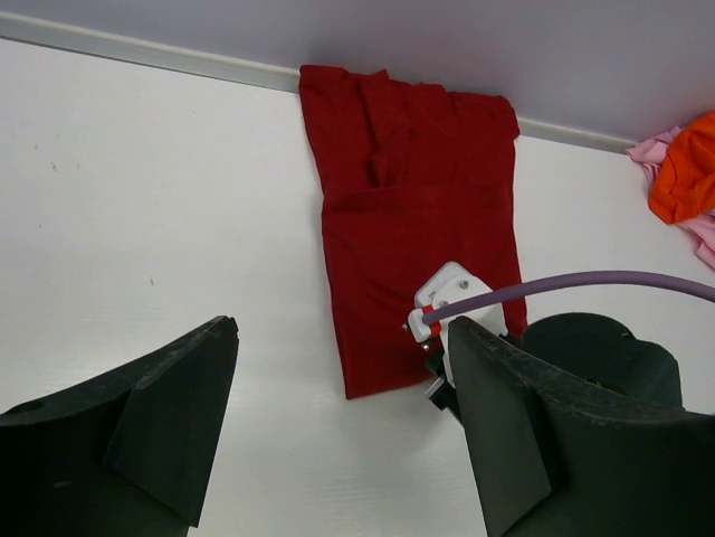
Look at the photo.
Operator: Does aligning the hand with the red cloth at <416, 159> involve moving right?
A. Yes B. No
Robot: A. Yes
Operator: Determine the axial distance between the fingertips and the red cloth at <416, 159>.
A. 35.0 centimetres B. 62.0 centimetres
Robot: A. 35.0 centimetres
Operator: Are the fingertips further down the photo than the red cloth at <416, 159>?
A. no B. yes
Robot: B. yes
